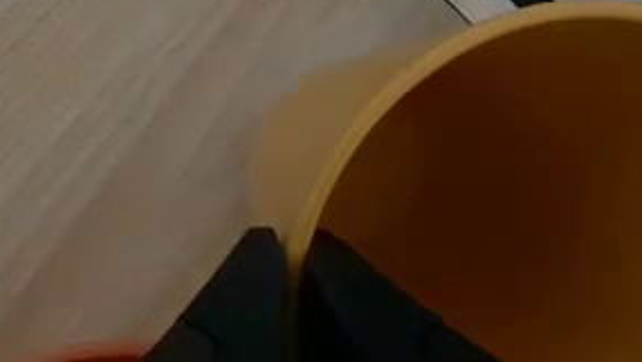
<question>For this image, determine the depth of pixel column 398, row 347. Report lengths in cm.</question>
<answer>7 cm</answer>
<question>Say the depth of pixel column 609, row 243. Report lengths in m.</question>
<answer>0.15 m</answer>
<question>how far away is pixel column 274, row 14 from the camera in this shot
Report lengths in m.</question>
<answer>0.23 m</answer>
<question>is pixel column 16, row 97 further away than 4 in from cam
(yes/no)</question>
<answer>Yes</answer>
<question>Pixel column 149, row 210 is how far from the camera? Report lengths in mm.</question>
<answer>209 mm</answer>
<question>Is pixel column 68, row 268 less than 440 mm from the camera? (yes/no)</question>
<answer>Yes</answer>
